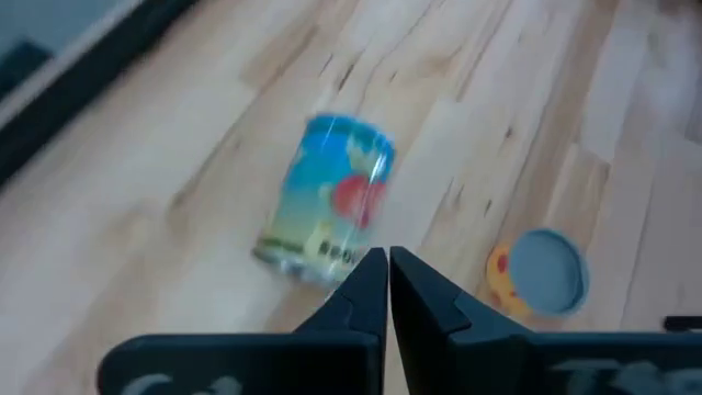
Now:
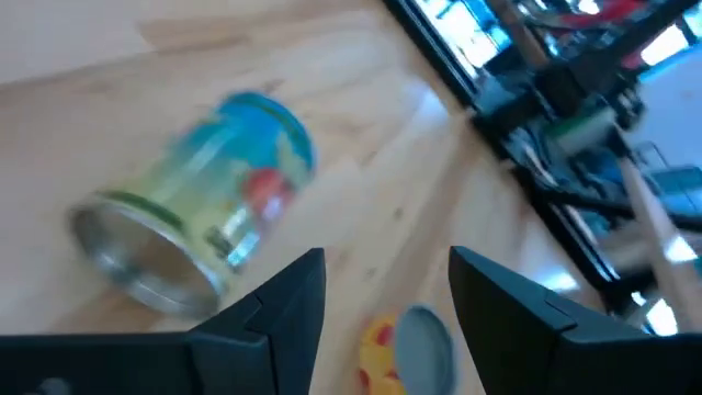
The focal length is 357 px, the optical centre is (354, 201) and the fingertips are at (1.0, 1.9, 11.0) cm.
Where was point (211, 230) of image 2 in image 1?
[321, 245]
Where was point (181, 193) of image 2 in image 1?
[295, 227]
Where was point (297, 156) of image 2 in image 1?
[368, 153]
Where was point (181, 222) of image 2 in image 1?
[301, 248]
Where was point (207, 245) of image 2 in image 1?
[323, 255]
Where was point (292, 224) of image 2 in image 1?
[400, 190]
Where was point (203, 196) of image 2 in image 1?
[309, 224]
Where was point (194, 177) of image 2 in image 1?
[298, 213]
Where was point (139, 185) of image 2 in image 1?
[272, 230]
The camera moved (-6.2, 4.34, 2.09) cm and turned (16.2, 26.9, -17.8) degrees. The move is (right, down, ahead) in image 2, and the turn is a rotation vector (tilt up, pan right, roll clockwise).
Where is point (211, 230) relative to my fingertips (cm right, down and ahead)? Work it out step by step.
In image 1: (321, 245)
Lens distortion: small
With the camera's turn undone = (321, 245) rotated by (-16.2, -26.9, 17.8) degrees = (84, 327)
Shift in x = 84 - 211 = -127 px
Pixels from centre = 84 - 354 = -270 px
Depth = (focal length · move right - pixels from centre · move ahead) / shift = (357 · (-6.2) - (-270) · 2.09) / (-127) = (-2213.4 - (-564.3)) / (-127) = -1649.1 / (-127) = 13.0 cm
Right of the camera = (x - centre x) · depth / focal length = (211 - 354) · 13.0 / 357 = -5.2 cm
Down from the camera = (y - centre y) · depth / focal length = (230 - 201) · 13.0 / 357 = 1.1 cm
Offset = (right, down, depth) - fingertips = (-5.2, 1.1, 13.0) - (1.0, 1.9, 11.0) = (-6.2, -0.8, 2.0) cm
Would the fingertips close on that exact spot? no
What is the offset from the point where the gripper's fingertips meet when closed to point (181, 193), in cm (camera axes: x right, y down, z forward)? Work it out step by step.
In image 1: (295, 227)
Lens distortion: small
With the camera's turn undone = (295, 227) rotated by (-16.2, -26.9, 17.8) degrees = (56, 295)
Shift in x = 56 - 181 = -125 px
Pixels from centre = 56 - 354 = -298 px
Depth = (focal length · move right - pixels from centre · move ahead) / shift = (357 · (-6.2) - (-298) · 2.09) / (-125) = (-2213.4 - (-622.82)) / (-125) = -1590.58 / (-125) = 12.7 cm
Right of the camera = (x - centre x) · depth / focal length = (181 - 354) · 12.7 / 357 = -6.2 cm
Down from the camera = (y - centre y) · depth / focal length = (193 - 201) · 12.7 / 357 = -0.3 cm
Offset = (right, down, depth) - fingertips = (-6.2, -0.3, 12.7) - (1.0, 1.9, 11.0) = (-7.2, -2.2, 1.7) cm
Would the fingertips close on that exact spot? no
